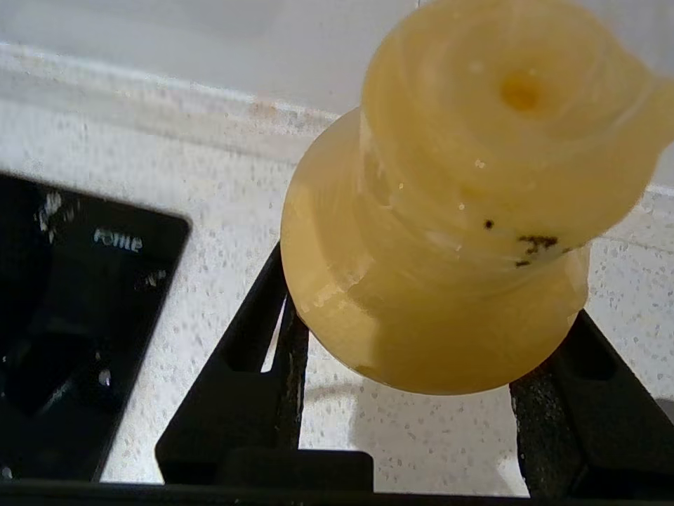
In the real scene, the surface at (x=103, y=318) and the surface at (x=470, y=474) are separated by 22.1 cm, point to point.
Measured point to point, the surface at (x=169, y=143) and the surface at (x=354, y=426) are 20.4 cm apart.
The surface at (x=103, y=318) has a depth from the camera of 27.0 cm.
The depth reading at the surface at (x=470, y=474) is 23.2 cm.
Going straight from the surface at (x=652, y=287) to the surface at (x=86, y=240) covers 33.0 cm.
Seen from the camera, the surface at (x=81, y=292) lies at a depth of 27.5 cm.
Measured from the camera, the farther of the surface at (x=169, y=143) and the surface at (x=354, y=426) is the surface at (x=169, y=143).
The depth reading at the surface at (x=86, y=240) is 28.2 cm.
